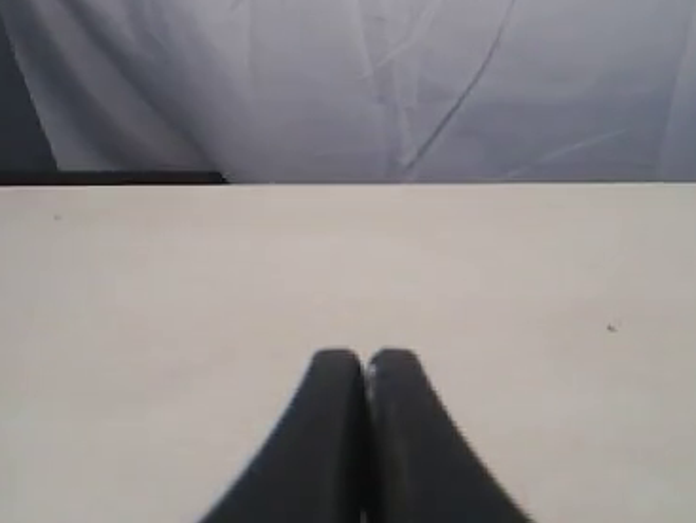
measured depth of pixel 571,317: 0.635 metres
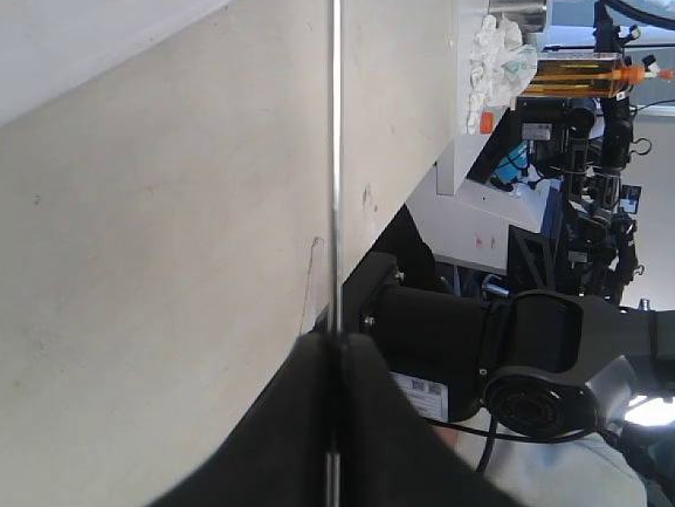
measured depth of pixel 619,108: 1.235 metres
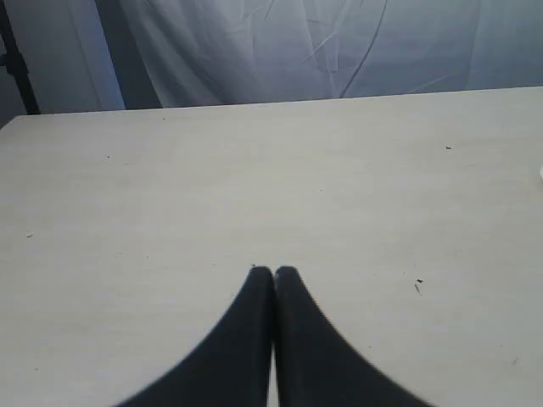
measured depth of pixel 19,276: 0.379 metres
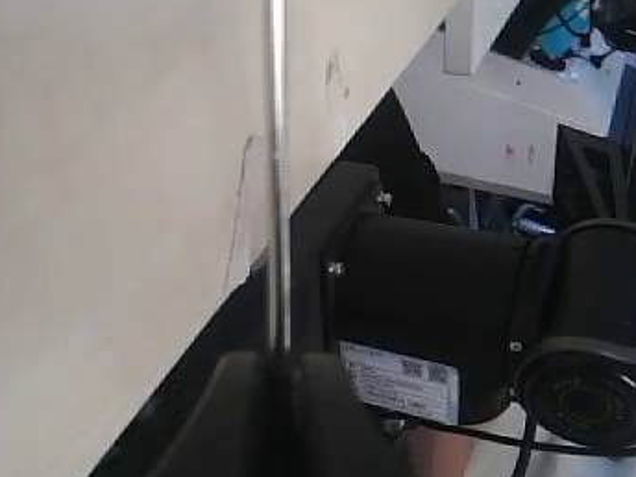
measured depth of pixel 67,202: 0.273 metres
